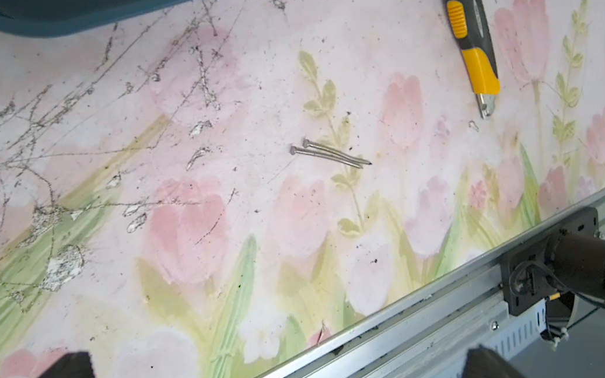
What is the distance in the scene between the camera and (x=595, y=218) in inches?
22.16

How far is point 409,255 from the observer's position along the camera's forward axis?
0.399 metres

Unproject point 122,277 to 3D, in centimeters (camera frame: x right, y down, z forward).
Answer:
(-12.0, 5.4, 25.9)

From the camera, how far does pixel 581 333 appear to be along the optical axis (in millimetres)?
585

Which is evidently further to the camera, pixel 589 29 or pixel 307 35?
pixel 589 29

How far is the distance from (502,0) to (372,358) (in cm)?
37.7

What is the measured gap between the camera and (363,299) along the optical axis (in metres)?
0.374

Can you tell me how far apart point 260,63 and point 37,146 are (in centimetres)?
15.7

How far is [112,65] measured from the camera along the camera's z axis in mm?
238

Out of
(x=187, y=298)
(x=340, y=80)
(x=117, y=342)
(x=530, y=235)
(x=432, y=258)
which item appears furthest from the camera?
(x=530, y=235)

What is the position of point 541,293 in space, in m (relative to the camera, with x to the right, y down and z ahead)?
(0.287, 0.116, 0.510)

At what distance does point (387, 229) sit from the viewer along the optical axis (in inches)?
14.94

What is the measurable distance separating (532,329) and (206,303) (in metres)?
0.426

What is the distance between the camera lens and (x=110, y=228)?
251mm

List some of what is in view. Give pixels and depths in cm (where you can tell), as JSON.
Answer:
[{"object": "yellow-and-black knife", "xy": [471, 34], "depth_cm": 38.3}, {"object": "storage box", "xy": [88, 13]}]

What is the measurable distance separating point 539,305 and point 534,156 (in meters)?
0.177

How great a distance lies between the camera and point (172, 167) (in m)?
0.267

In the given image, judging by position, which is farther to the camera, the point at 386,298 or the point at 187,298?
the point at 386,298
